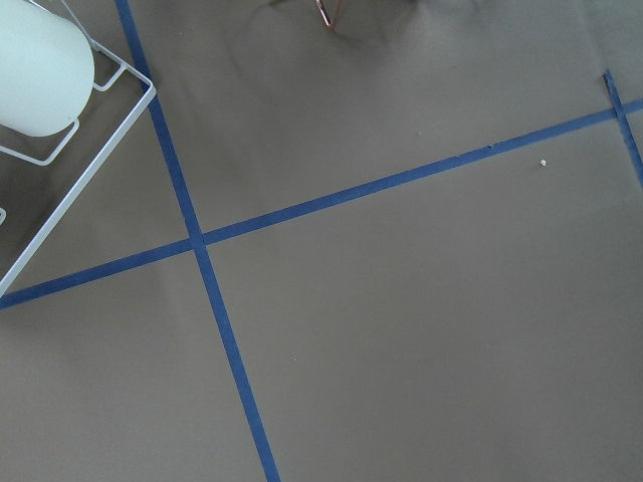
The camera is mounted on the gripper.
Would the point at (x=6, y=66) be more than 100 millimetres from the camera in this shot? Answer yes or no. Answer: yes
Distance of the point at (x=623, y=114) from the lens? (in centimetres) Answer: From the viewpoint of this photo, the point at (x=623, y=114) is 43.6 centimetres away.
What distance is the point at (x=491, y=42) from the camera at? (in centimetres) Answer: From the lens, the point at (x=491, y=42) is about 42.4 centimetres away.
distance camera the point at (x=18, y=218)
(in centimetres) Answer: The point at (x=18, y=218) has a depth from the camera of 36.0 centimetres.
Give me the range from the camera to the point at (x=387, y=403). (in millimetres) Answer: The distance from the camera to the point at (x=387, y=403) is 387 millimetres.
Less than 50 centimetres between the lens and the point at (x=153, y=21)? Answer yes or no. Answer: yes
